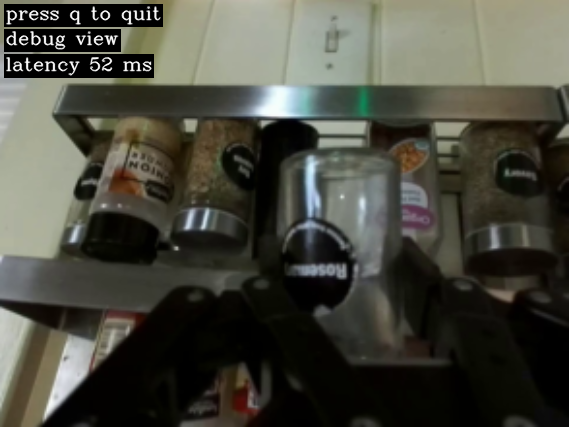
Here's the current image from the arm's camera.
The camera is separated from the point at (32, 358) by 10.8 inches.
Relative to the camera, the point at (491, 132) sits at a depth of 10.4 inches.
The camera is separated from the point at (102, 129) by 12.3 inches.
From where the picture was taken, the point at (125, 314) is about 9.5 inches away.
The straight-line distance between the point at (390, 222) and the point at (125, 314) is 6.5 inches.
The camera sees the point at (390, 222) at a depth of 5.9 inches.
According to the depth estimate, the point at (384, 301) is 5.7 inches from the camera.
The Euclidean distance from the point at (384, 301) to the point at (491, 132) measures 6.5 inches.
